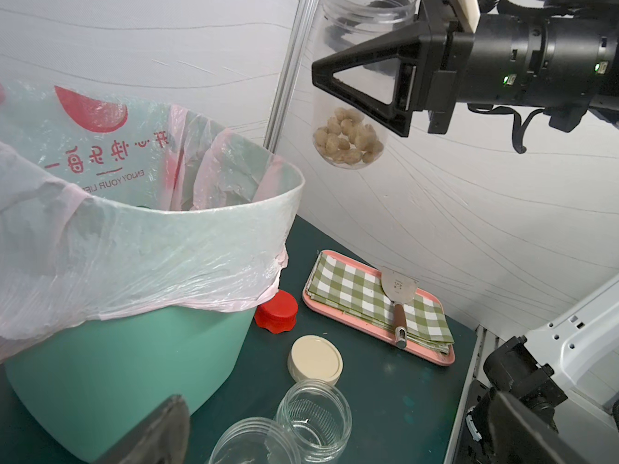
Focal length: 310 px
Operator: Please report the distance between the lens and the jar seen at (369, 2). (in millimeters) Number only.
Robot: 196
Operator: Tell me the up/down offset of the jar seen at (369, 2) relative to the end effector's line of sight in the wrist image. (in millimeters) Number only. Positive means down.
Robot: -125
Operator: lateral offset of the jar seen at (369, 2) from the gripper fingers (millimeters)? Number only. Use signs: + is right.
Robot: 20
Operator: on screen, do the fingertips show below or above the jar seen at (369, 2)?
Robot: below
